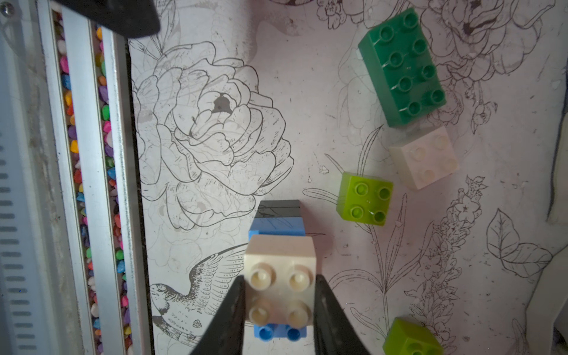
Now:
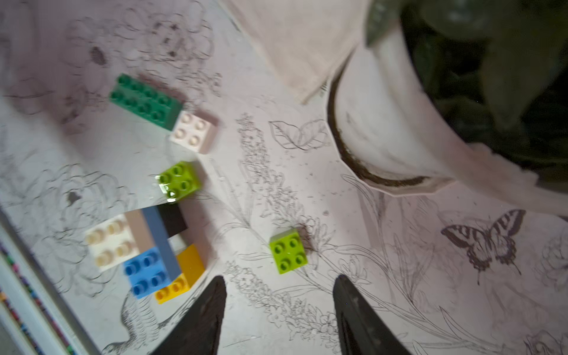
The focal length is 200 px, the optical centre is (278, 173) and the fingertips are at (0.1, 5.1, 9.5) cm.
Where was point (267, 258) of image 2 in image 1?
[376, 332]
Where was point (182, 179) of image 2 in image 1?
[382, 207]
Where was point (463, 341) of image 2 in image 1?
out of view
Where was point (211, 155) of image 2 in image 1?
[411, 191]
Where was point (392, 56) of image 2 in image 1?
out of view
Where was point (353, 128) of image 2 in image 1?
out of view
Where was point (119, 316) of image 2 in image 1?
[191, 268]
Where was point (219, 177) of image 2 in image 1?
[397, 220]
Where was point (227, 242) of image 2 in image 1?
[351, 287]
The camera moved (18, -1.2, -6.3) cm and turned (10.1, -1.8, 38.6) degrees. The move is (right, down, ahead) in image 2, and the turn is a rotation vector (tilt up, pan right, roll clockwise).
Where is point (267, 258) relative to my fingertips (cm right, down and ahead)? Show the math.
In image 1: (376, 332)
Lens distortion: small
Corrected for the turn = (376, 332) rotated by (-10.1, 1.8, -38.6) degrees = (501, 279)
Shift in x = 501 − 267 = 234 px
Pixels from centre = 501 − 278 = 223 px
Depth = (focal length × move right − pixels from centre × move ahead) / shift = (200 × 18 − 223 × (-6.3)) / 234 = (3600 − (-1404.9)) / 234 = 5004.9 / 234 = 21.4 cm
Right of the camera ≈ -1.3 cm
Down from the camera ≈ 8.5 cm
From the fingertips = (right, down, depth) − fingertips = (-1.3, 8.5, 21.4) − (0.1, 5.1, 9.5) = (-1.4, 3.4, 11.9) cm
Would closing now pinch that exact spot? no
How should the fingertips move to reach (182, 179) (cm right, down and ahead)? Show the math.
In image 1: (382, 207)
Lens distortion: small
Corrected for the turn = (382, 207) rotated by (-10.1, 1.8, -38.6) degrees = (401, 164)
Shift in x = 401 − 182 = 219 px
Pixels from centre = 401 − 278 = 123 px
Depth = (focal length × move right − pixels from centre × move ahead) / shift = (200 × 18 − 123 × (-6.3)) / 219 = (3600 − (-774.9)) / 219 = 4374.9 / 219 = 20.0 cm
Right of the camera = (x − centre x) × depth / focal length = (182 − 278) × 20.0 / 200 = -9.6 cm
Down from the camera = (y − centre y) × depth / focal length = (179 − 173) × 20.0 / 200 = 0.6 cm
From the fingertips = (right, down, depth) − fingertips = (-9.6, 0.6, 20.0) − (0.1, 5.1, 9.5) = (-9.7, -4.5, 10.5) cm
Would closing now pinch that exact spot? no
